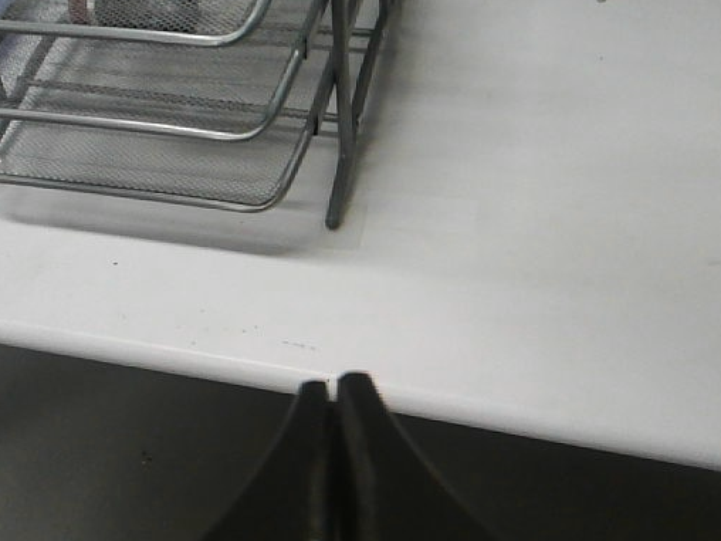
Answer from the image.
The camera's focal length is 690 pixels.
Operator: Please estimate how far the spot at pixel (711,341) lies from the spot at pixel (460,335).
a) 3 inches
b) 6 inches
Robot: b) 6 inches
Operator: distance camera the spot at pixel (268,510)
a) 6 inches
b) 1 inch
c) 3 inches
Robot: c) 3 inches
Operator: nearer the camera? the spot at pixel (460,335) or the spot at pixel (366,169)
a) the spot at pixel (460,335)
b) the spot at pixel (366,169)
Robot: a) the spot at pixel (460,335)
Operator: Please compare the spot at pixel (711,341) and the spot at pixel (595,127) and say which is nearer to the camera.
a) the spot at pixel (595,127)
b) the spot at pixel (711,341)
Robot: b) the spot at pixel (711,341)
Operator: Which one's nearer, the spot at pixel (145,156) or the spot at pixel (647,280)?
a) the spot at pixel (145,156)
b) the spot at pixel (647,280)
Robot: b) the spot at pixel (647,280)
